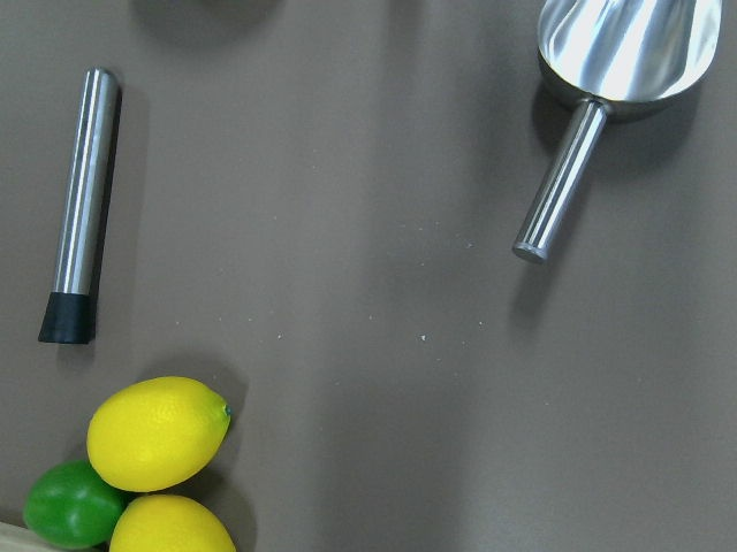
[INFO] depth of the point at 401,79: 37 centimetres
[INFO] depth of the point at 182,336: 38 centimetres
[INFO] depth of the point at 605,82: 29 centimetres
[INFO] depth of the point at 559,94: 31 centimetres
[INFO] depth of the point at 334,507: 34 centimetres
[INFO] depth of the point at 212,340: 37 centimetres
